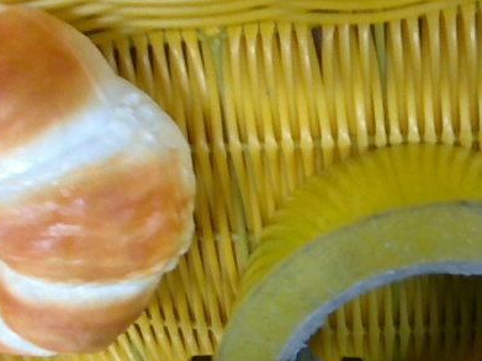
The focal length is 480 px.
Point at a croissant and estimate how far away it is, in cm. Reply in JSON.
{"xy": [56, 166], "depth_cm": 10.5}
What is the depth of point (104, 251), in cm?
11.1
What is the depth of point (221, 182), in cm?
15.2
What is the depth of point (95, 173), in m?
0.107
